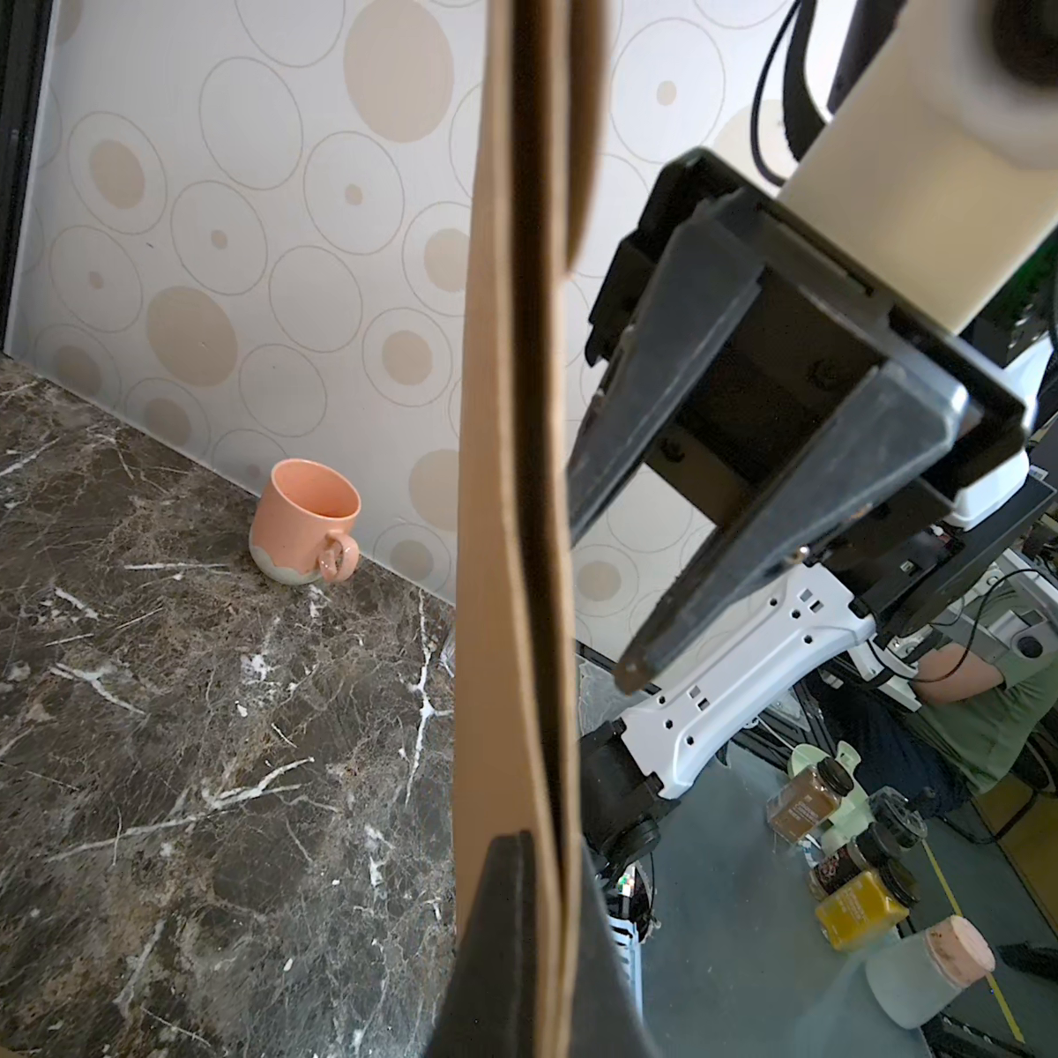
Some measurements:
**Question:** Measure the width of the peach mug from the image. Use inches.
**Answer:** 4.0

